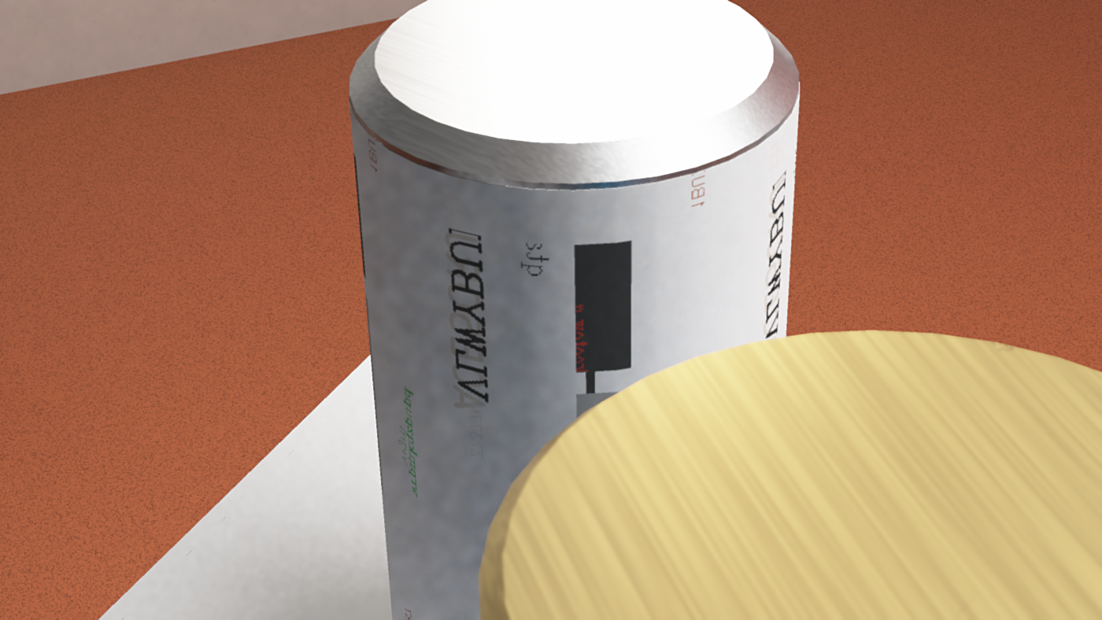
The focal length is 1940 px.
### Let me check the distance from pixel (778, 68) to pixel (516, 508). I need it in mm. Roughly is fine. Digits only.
134

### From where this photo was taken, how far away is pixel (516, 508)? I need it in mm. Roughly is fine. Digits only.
159

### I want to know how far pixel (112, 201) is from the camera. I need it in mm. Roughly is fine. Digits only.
3104

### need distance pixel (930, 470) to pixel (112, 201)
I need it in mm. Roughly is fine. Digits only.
3038

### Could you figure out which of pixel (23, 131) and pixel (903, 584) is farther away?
pixel (23, 131)

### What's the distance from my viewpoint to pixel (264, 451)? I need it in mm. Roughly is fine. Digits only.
2535

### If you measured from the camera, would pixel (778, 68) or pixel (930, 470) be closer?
pixel (930, 470)

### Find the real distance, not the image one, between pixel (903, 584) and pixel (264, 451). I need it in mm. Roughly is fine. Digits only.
2423

